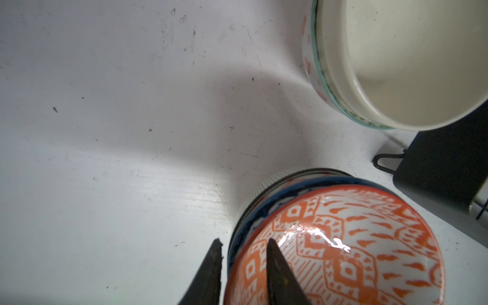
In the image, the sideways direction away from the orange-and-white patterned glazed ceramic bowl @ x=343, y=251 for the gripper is left.
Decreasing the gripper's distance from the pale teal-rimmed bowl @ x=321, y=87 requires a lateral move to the right.
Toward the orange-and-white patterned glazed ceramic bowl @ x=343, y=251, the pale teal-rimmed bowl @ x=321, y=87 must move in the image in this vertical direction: down.
